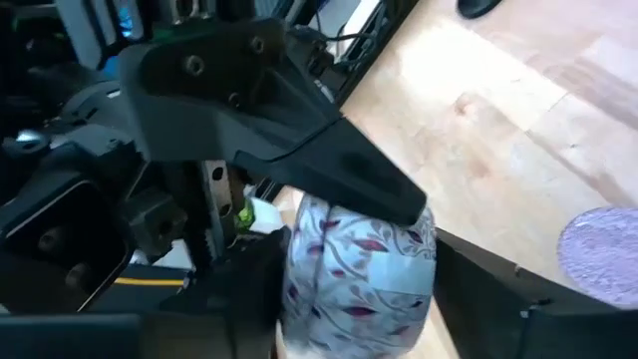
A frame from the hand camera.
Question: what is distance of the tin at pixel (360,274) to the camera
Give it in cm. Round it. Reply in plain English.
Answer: That's 8 cm.

